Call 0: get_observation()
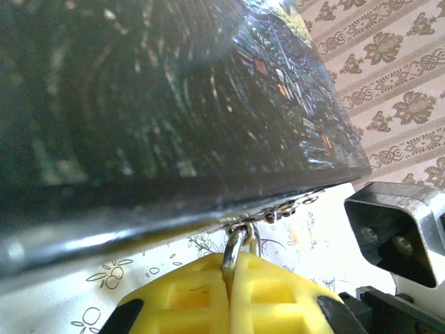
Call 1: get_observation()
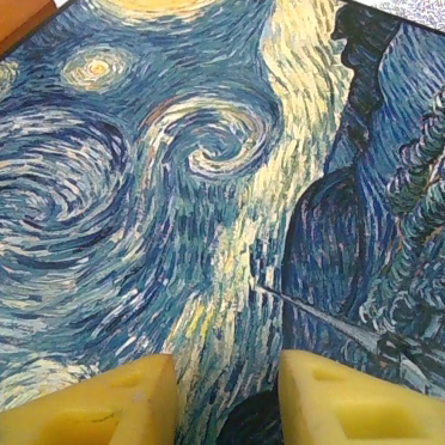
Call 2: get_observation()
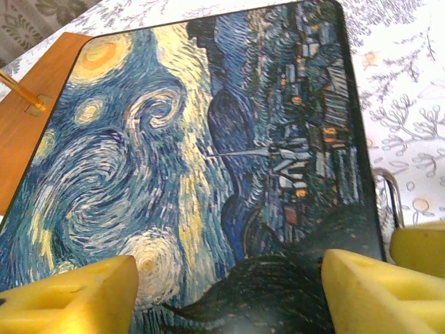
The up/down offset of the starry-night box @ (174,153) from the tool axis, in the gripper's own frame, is 20 millimetres up.
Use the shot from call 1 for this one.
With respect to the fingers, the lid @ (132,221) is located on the left.
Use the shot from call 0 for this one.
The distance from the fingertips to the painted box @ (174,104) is 64 millimetres.
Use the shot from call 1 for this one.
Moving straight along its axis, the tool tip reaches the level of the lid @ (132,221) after 31 millimetres.
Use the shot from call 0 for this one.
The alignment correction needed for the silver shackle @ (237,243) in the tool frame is 2 millimetres right and 12 millimetres up.
